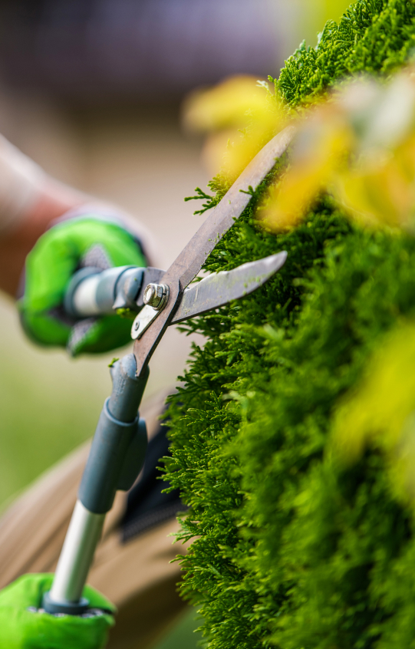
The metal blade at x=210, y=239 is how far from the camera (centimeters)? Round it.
57 cm
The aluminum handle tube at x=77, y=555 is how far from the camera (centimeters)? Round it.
68 cm
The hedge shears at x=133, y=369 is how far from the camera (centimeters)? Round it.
62 cm
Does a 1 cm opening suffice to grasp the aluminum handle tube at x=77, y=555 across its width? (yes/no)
no
